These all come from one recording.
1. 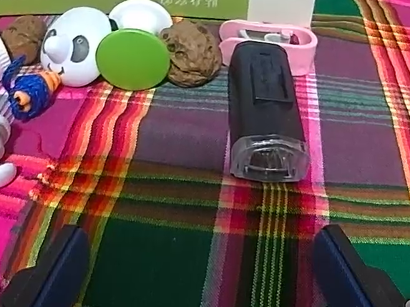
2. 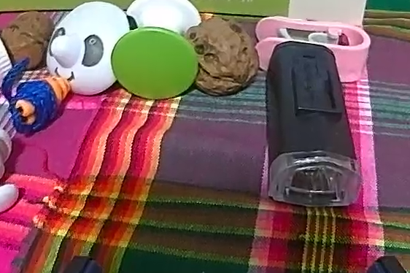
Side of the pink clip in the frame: right.
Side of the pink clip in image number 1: right.
